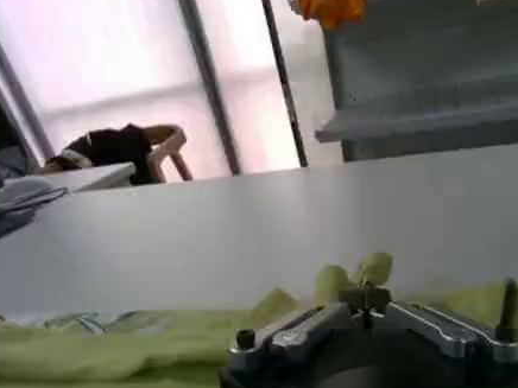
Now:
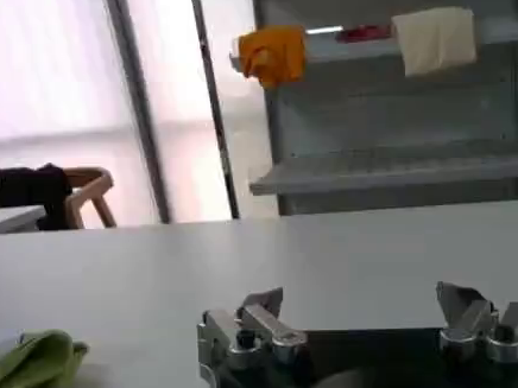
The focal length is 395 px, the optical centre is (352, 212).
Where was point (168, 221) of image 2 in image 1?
[238, 172]
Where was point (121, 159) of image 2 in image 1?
[191, 115]
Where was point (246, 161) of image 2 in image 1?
[311, 110]
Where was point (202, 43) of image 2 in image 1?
out of view
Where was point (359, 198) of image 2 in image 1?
[425, 141]
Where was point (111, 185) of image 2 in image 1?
[184, 140]
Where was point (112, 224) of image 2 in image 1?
[189, 177]
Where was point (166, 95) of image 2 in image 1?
[228, 47]
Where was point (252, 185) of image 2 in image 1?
[317, 133]
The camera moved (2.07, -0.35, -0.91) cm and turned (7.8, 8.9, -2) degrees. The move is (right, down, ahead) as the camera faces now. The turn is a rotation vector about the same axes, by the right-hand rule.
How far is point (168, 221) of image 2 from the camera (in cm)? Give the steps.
Match in image 1: (238, 172)
Lens distortion: small
Corrected for the turn = (238, 172) rotated by (-7.8, -8.9, 2) degrees = (169, 220)
Disparity in x = 169 - 168 = 1 px, too small to triangulate
Depth ~ 195.1 cm
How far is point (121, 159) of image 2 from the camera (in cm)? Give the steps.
Match in image 1: (191, 115)
Lens distortion: small
Corrected for the turn = (191, 115) rotated by (-7.8, -8.9, 2) degrees = (122, 158)
Disparity in x = 122 - 121 = 1 px, too small to triangulate
Depth ~ 191.1 cm
